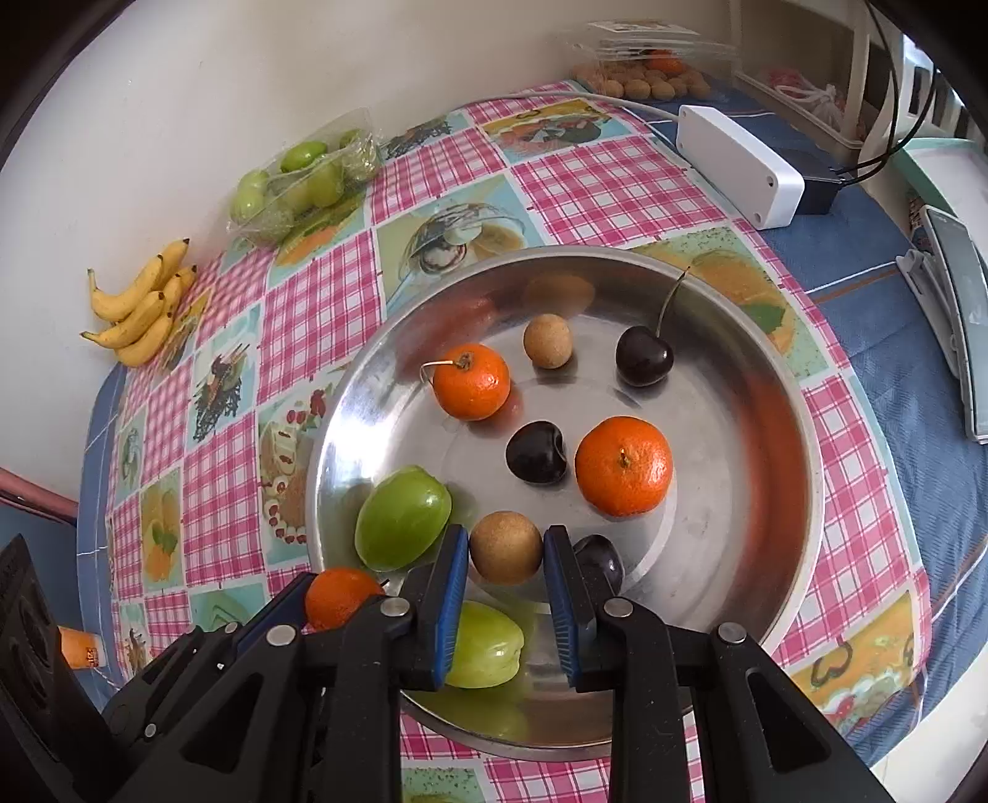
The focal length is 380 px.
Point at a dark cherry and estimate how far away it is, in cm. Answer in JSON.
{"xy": [536, 453], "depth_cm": 16.0}
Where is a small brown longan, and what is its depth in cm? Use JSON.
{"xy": [507, 547], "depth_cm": 11.7}
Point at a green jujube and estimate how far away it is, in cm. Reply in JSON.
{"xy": [402, 517], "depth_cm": 15.7}
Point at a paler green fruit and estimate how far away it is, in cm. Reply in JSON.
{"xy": [488, 646], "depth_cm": 13.1}
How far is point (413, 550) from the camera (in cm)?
16.1
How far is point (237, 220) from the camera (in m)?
0.280
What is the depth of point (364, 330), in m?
0.239
